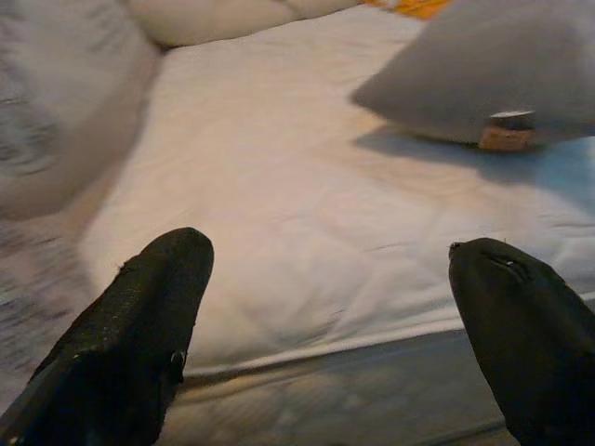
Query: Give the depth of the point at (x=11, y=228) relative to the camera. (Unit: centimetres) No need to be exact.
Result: 33 centimetres
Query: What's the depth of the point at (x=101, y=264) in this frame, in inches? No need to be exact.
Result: 15 inches
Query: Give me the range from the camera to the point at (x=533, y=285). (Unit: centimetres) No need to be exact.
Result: 7 centimetres
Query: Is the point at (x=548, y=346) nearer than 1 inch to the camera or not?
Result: Nope
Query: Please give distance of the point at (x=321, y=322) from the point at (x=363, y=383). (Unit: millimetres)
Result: 87 millimetres
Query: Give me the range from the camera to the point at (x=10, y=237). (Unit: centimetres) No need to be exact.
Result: 31 centimetres
